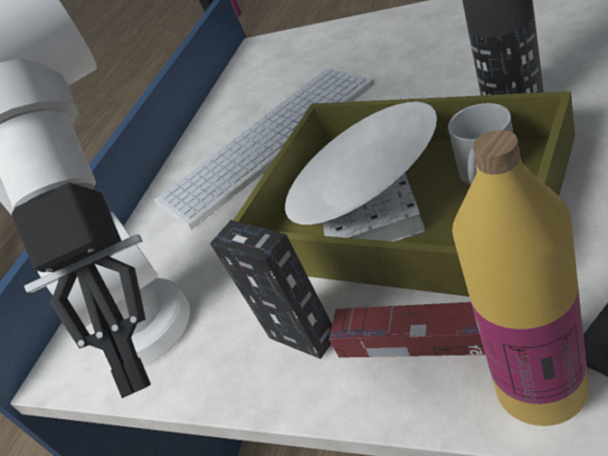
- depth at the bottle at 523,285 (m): 0.476
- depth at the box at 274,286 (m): 0.679
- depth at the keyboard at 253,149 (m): 1.117
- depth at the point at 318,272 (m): 0.848
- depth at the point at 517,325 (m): 0.510
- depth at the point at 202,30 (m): 1.368
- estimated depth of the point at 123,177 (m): 1.122
